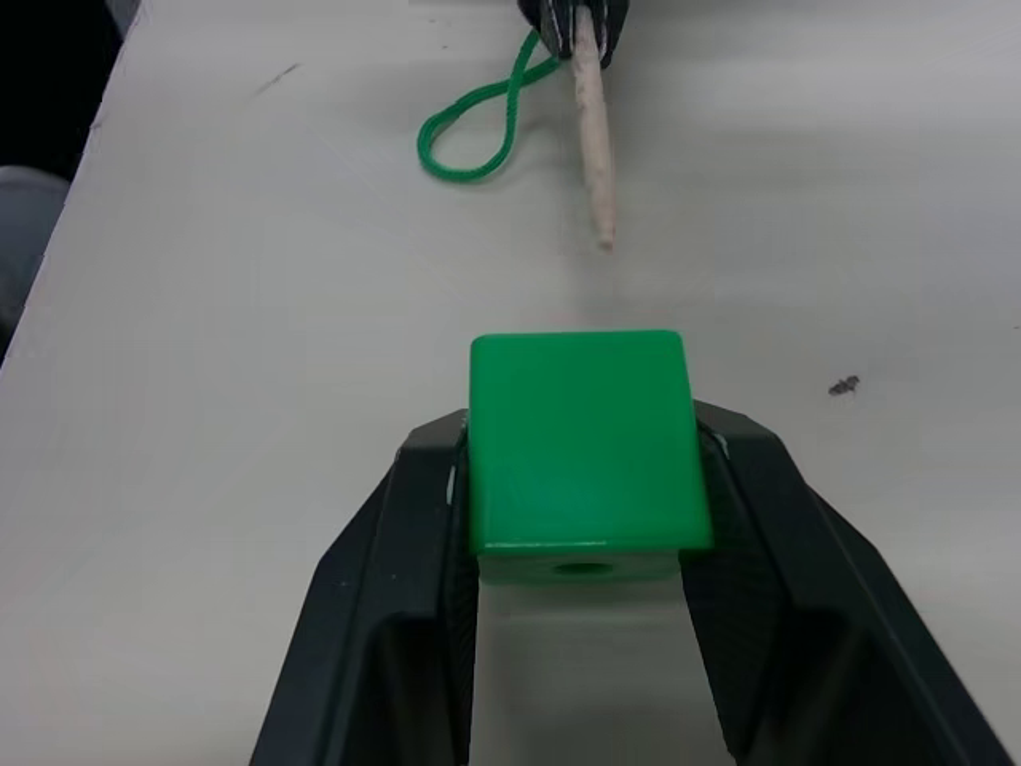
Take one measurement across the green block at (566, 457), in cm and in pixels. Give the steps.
Real span ≈ 2.8 cm
Opposite edges: (470, 461), (699, 453)
Span in the image = √((699 - 470)² + (461 - 453)²) = 229 px
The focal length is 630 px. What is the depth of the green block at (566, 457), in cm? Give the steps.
Depth = focal length · real span / span in the image = 630 · 2.8 / 229 = 7.7 cm
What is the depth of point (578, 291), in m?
0.126
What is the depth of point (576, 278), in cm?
12.8
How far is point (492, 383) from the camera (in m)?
0.080
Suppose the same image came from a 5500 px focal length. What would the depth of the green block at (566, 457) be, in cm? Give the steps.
Depth = focal length · real span / span in the image = 5500 · 2.8 / 229 = 67.2 cm
